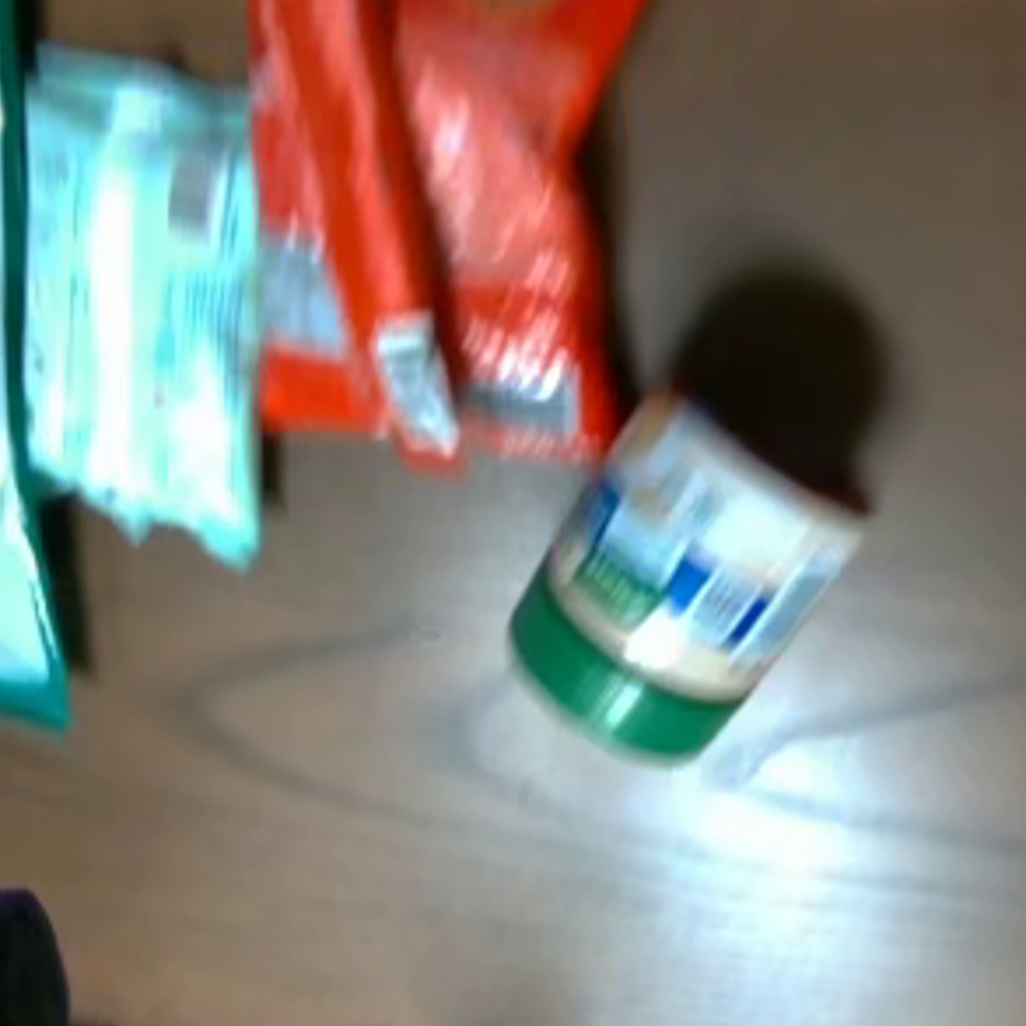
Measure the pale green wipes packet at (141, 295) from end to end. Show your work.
True size: about 13.7 cm
Endpoints: (141, 64), (141, 534)
Apparent size = 534 - 64 = 470 px
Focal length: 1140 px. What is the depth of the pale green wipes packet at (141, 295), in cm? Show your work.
Depth = focal length * true size / apparent size = 1140 * 13.7 / 470 = 33.2 cm
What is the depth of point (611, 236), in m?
0.312
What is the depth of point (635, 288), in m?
0.315
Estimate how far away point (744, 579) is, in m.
0.268
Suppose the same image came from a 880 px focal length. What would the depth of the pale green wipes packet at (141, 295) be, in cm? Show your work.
Depth = focal length * true size / apparent size = 880 * 13.7 / 470 = 25.7 cm
